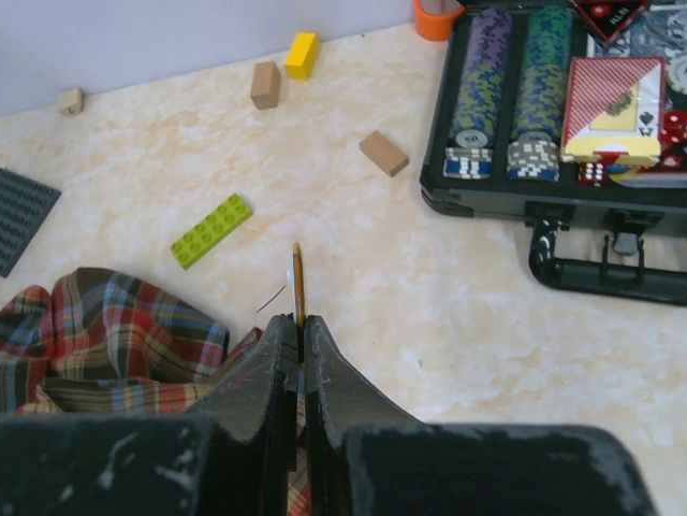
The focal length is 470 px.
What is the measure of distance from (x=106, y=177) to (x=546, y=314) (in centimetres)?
52.5

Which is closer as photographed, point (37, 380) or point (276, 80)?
point (37, 380)

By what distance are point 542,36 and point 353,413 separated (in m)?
0.451

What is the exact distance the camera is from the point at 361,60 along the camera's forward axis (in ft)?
1.808

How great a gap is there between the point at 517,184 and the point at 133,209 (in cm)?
42.4

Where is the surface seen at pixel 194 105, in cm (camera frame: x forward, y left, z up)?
(58.7, 19.2, 19.6)

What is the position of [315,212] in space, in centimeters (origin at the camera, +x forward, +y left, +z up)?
(48.4, 3.0, 4.7)

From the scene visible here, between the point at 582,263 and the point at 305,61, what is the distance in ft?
1.213

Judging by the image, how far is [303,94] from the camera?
21.69 inches

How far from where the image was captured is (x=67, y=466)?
0.099 feet

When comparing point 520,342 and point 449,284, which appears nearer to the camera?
point 520,342

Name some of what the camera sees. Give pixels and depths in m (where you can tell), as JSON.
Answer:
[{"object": "shirt", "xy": [93, 344], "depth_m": 0.412}, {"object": "brooch", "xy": [297, 282]}]

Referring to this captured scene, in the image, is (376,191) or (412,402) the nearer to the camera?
(412,402)

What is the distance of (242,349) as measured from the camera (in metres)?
0.416

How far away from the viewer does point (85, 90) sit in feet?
2.098

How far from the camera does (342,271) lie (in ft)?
1.481

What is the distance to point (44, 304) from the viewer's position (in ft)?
1.467

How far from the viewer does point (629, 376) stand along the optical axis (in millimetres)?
366
